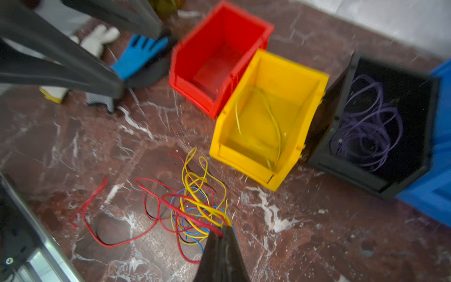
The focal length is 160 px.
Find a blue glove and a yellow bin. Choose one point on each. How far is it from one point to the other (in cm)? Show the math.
Blue glove: at (144, 48), depth ≈ 35.7 cm
Yellow bin: at (274, 100), depth ≈ 32.3 cm
Gap across the image ≈ 30.5 cm
Depth gap = 35.7 − 32.3 = 3.4 cm
Straight-line distance = √(gap across the image² + depth gap²) = √(30.5² + 3.4²) = 30.7 cm
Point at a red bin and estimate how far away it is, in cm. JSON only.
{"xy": [213, 54], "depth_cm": 36.6}
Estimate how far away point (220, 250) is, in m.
0.07
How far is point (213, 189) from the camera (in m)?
0.28
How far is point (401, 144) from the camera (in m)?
0.23
